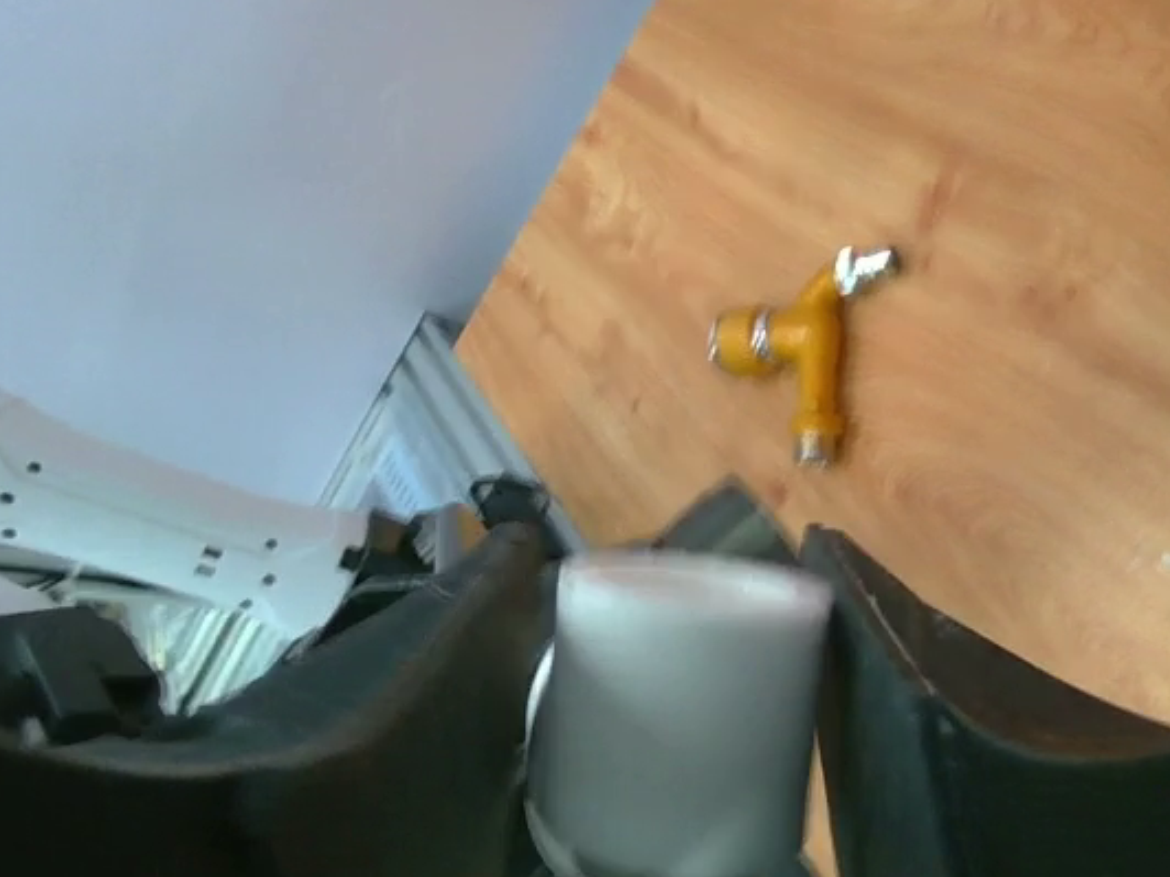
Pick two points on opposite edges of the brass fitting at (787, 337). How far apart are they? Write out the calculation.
Actual span ≈ 7.2 cm
Opposite edges: (719, 314), (842, 356)
Span in the image = √((842 − 719)² + (356 − 314)²) = 130 px
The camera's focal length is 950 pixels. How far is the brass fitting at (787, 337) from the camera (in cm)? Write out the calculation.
Distance from the camera = focal length × actual span ÷ span in the image = 950 × 7.2 ÷ 130 = 52.6 cm
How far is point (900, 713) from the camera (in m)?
0.083
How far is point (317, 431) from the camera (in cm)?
80.7
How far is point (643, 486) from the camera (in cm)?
57.6
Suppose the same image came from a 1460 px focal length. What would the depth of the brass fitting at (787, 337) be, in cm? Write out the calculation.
Distance from the camera = focal length × actual span ÷ span in the image = 1460 × 7.2 ÷ 130 = 80.9 cm
